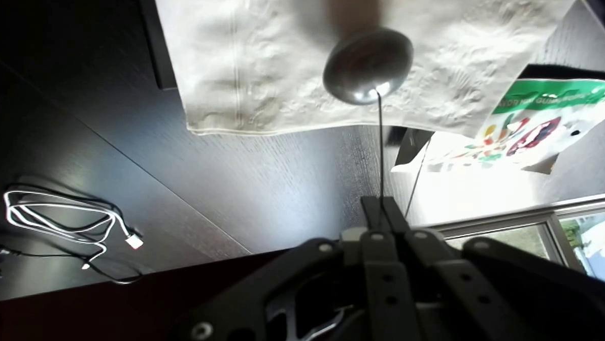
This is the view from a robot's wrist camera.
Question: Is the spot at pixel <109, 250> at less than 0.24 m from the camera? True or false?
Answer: False.

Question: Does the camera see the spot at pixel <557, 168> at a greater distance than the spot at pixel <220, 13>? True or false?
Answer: True.

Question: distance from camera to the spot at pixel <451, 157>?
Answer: 0.378 m.

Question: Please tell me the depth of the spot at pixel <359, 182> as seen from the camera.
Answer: 0.465 m.

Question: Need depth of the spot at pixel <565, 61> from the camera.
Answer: 0.309 m.

